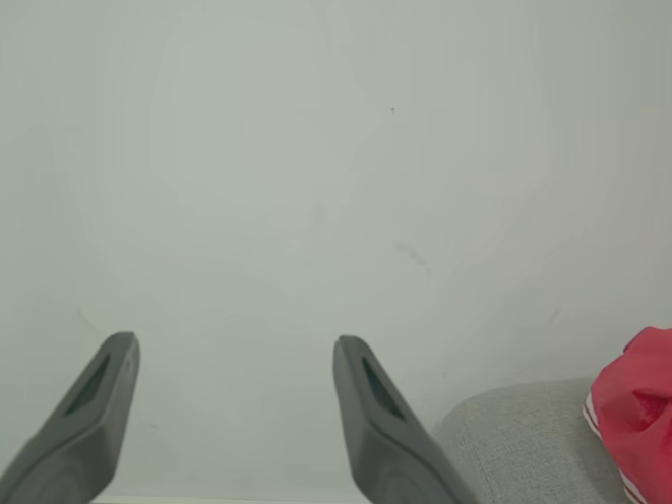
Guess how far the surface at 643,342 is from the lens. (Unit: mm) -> 377 millimetres.
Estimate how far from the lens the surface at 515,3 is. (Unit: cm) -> 53.8 centimetres.
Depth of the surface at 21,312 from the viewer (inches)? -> 23.9 inches.
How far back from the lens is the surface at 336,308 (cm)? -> 61.3 centimetres.
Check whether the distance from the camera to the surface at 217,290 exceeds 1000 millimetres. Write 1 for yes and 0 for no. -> 0
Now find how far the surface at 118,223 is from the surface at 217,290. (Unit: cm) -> 14.7 centimetres.
